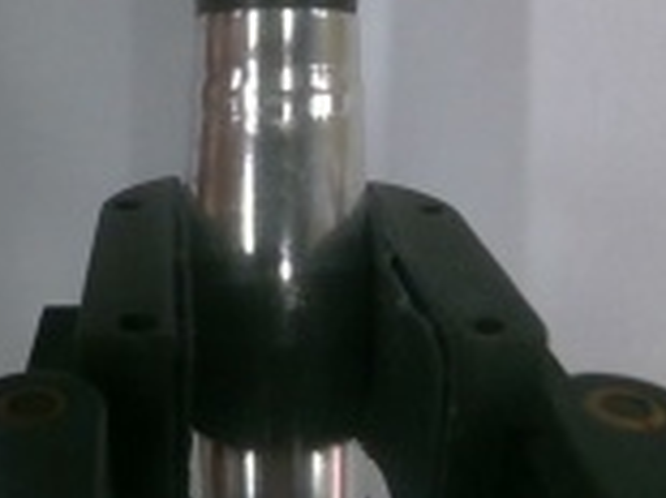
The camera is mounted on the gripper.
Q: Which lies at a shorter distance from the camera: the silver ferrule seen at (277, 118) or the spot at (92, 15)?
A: Between the silver ferrule seen at (277, 118) and the spot at (92, 15), the one more in the foreground is the silver ferrule seen at (277, 118).
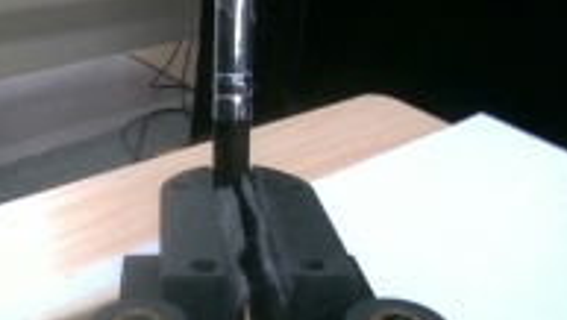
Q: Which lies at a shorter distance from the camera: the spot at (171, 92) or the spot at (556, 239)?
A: Between the spot at (171, 92) and the spot at (556, 239), the one more in the foreground is the spot at (556, 239).
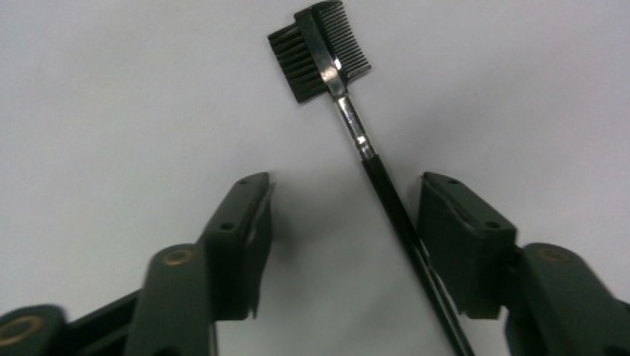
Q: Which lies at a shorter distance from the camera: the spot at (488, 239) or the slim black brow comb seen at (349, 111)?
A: Between the spot at (488, 239) and the slim black brow comb seen at (349, 111), the one more in the foreground is the spot at (488, 239).
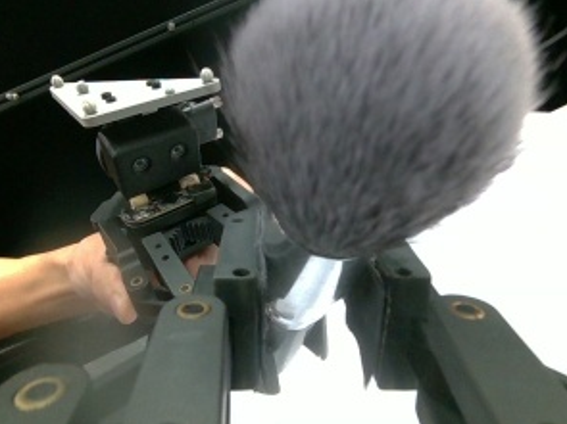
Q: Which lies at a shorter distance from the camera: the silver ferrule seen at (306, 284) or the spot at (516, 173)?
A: Between the silver ferrule seen at (306, 284) and the spot at (516, 173), the one more in the foreground is the silver ferrule seen at (306, 284).
